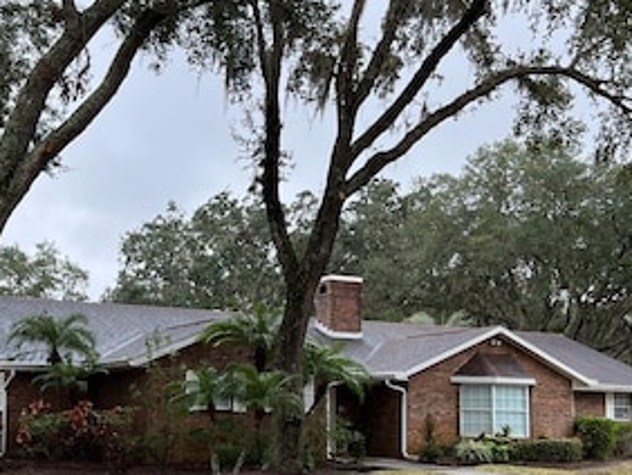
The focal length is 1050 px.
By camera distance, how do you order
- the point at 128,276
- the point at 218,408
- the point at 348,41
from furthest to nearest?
the point at 128,276 > the point at 218,408 > the point at 348,41

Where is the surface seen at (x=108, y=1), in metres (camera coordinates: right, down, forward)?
(-3.27, -3.69, 16.77)

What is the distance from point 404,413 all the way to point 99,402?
8.09m

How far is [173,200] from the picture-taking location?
5342 centimetres

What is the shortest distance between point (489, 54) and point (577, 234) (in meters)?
20.6

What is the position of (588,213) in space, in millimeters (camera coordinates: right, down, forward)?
(10004, -794, 39792)

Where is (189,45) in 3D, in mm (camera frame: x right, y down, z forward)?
(-2292, -3414, 19202)

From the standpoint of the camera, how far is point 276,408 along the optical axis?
792 inches

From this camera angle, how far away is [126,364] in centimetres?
2336

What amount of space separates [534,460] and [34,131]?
16.2 metres

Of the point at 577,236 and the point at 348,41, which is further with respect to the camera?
the point at 577,236

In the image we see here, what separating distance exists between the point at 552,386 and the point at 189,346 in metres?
11.5

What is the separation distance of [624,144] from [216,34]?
7350 mm

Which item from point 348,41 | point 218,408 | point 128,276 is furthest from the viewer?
point 128,276

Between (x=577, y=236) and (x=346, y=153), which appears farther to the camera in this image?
(x=577, y=236)

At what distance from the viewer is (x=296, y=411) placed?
66.8 ft

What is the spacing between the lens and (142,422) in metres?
22.7

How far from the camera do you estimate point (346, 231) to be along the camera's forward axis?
160 feet

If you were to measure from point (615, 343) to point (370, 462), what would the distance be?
2414cm

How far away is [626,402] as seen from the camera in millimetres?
32506

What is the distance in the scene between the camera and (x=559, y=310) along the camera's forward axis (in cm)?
4523

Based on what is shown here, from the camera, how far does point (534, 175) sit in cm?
4051

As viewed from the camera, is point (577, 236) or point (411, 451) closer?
point (411, 451)
